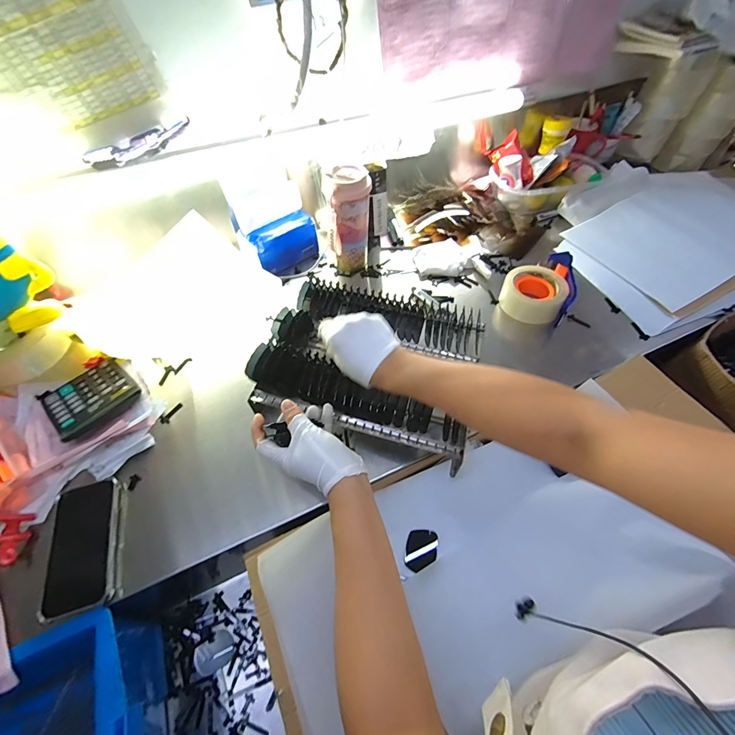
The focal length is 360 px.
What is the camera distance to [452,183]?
907mm

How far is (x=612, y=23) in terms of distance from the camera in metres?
0.795

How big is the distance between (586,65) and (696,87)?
0.252m

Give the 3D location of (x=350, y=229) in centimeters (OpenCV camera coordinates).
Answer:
(-3.3, -26.2, 68.0)

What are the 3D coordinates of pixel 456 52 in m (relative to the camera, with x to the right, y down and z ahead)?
(0.175, -0.621, 0.705)

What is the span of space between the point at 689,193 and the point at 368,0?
0.803 metres

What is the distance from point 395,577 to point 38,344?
62.7 cm

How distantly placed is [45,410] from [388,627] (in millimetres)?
597

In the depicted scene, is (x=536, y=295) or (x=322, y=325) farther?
(x=536, y=295)

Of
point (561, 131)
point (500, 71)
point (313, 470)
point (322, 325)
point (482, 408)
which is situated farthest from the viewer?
point (561, 131)

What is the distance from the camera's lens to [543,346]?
66.8 centimetres

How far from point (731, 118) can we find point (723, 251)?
0.334 m

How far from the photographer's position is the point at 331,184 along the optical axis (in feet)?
2.062

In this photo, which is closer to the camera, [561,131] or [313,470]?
[313,470]

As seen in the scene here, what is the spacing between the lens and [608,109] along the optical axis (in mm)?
943

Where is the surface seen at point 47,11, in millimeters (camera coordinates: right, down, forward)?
(-421, -468, 470)

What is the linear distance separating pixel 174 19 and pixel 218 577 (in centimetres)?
83.1

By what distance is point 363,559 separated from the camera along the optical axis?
1.099ft

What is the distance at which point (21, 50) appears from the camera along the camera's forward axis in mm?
484

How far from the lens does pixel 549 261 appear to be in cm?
66.9

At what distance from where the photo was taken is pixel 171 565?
0.495 meters

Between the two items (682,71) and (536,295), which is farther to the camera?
(682,71)

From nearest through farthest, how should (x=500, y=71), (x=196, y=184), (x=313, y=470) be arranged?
(x=313, y=470)
(x=196, y=184)
(x=500, y=71)
